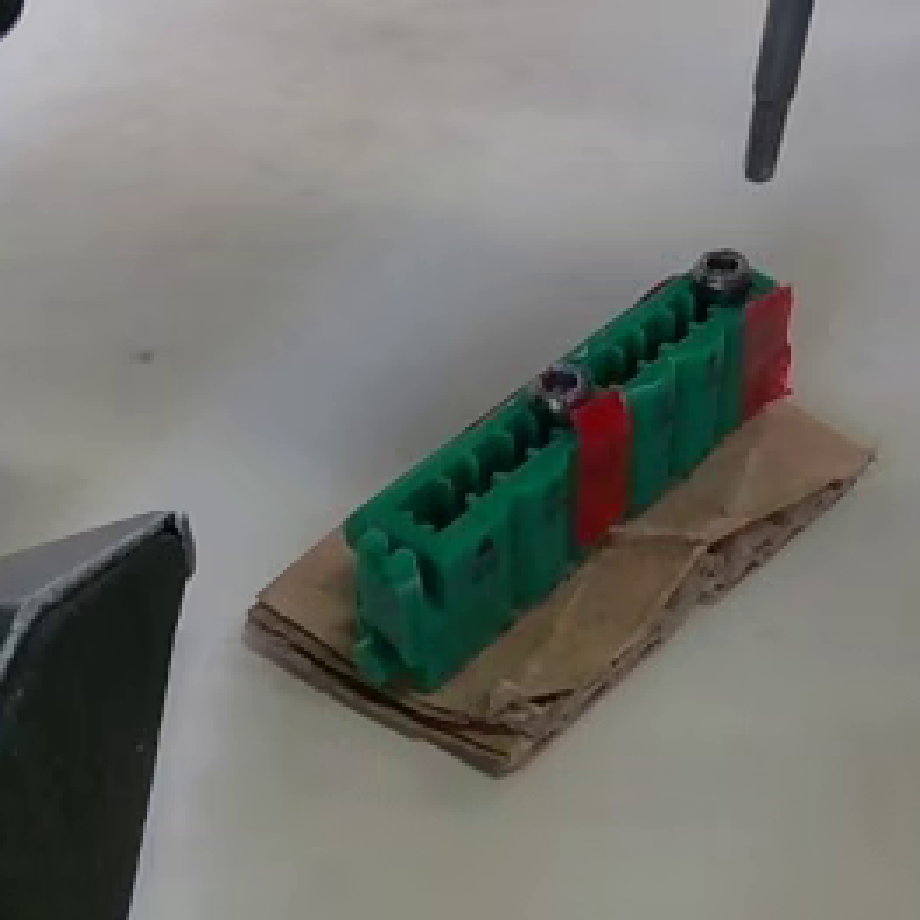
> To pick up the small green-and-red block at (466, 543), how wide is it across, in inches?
Looks like 0.5 in.
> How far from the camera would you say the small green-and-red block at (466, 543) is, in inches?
I'd say 4.1 in.
